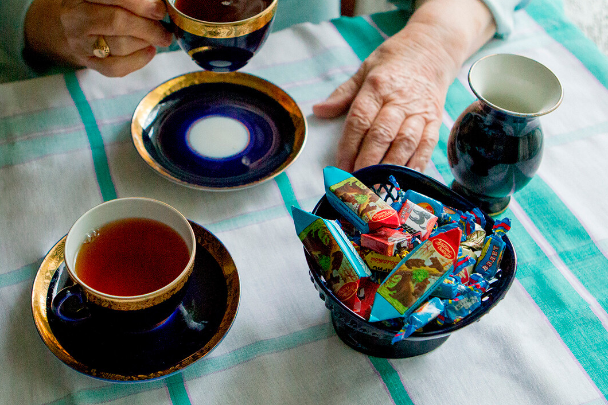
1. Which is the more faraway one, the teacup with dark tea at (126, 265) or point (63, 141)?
Point (63, 141).
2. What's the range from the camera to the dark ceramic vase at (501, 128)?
20.0 inches.
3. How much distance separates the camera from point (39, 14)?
27.5 inches.
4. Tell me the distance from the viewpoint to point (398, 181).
20.6 inches.
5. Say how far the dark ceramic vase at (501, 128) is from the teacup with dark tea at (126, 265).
11.2 inches.
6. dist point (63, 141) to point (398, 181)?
11.8 inches.
